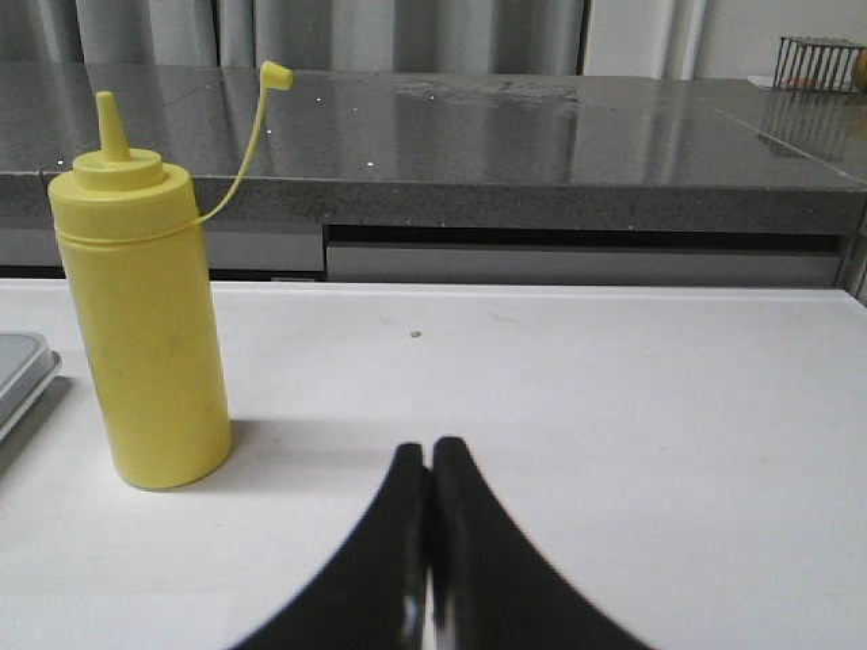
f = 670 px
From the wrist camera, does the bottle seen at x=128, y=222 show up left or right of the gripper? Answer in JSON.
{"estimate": "left"}
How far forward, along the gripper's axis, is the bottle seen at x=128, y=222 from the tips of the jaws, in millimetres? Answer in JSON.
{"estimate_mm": 187}
